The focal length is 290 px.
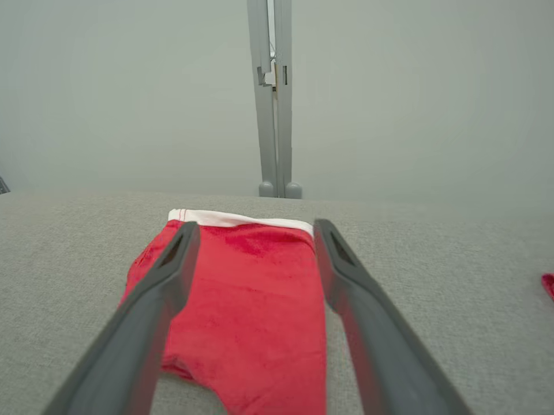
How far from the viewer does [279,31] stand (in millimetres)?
538

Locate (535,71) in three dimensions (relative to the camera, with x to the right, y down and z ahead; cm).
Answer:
(43.4, -23.0, 50.4)

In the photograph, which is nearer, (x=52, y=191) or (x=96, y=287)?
(x=96, y=287)

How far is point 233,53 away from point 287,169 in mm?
279

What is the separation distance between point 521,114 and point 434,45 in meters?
0.20

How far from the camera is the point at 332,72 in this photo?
1.841ft

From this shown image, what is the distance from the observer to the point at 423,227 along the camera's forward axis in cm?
34.3

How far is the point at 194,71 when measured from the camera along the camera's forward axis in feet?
1.97

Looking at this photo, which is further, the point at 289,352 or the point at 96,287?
the point at 96,287

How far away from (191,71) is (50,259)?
47.4cm

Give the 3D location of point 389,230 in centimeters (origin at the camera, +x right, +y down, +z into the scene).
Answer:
(12.6, 2.6, 33.6)

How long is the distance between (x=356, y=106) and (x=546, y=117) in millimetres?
329

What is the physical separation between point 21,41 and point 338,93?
2.569ft

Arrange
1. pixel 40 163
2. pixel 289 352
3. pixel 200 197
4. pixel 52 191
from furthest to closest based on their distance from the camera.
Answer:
1. pixel 40 163
2. pixel 52 191
3. pixel 200 197
4. pixel 289 352

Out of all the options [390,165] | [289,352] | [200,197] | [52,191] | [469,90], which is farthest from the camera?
[390,165]

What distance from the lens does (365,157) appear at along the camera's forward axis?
640mm

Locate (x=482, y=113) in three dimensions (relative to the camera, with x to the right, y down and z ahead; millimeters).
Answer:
(376, -173, 554)

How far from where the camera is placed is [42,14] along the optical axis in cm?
57.9

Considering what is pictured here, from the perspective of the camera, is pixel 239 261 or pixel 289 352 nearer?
pixel 289 352

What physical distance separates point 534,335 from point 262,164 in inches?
22.12

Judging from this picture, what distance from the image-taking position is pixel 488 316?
238mm

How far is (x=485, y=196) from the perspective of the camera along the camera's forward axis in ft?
2.10

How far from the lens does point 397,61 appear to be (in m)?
0.53
